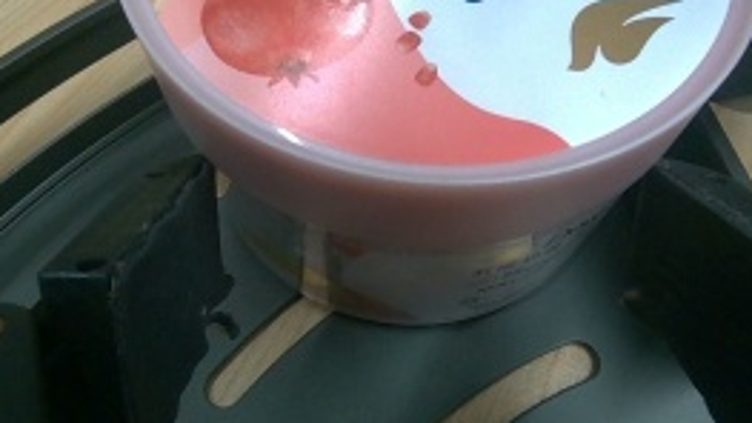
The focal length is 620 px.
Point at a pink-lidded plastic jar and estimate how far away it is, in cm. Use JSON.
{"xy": [441, 12], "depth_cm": 8.5}
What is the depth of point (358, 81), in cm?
8.0
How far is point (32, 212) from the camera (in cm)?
14.8
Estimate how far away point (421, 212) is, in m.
0.080
